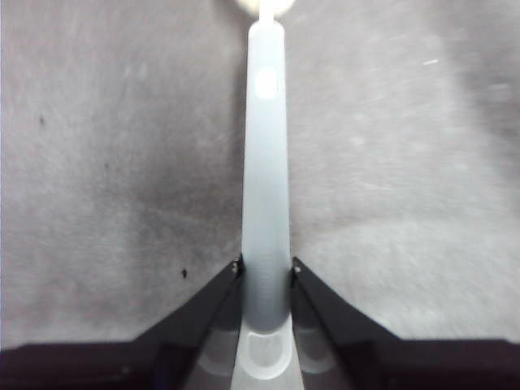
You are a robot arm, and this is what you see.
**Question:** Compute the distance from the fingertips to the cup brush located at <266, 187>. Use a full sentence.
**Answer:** The gap between the jaw tips and the cup brush located at <266, 187> is about 3.1 cm.

